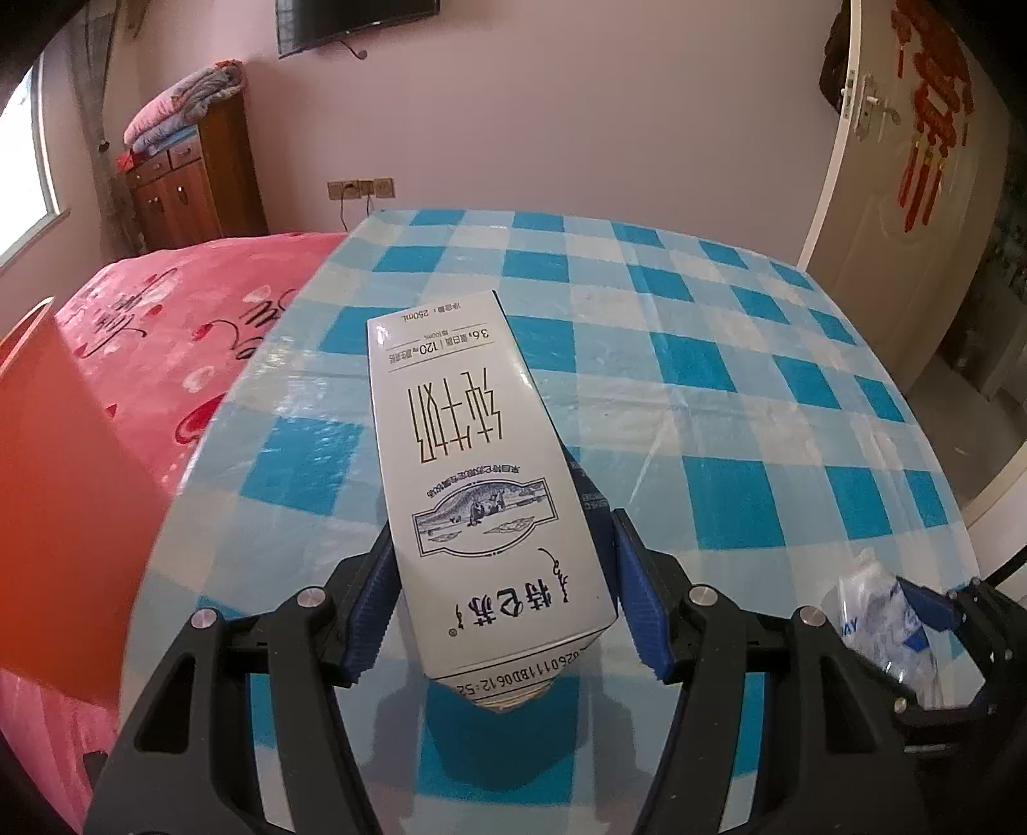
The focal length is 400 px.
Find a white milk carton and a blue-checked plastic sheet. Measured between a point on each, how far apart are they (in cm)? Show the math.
White milk carton: at (504, 587), depth ≈ 9.5 cm
Blue-checked plastic sheet: at (711, 390), depth ≈ 23.4 cm
Offset across the image ≈ 14.8 cm
Depth offset = 23.4 - 9.5 = 13.9 cm
Straight-line distance = sqrt(offset across the image^2 + depth offset^2) = sqrt(14.8^2 + 13.9^2) = 20.3 cm
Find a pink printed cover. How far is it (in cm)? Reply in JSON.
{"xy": [230, 291], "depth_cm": 52.1}
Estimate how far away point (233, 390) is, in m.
0.21
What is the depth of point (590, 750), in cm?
10.5
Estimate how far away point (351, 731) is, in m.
0.10
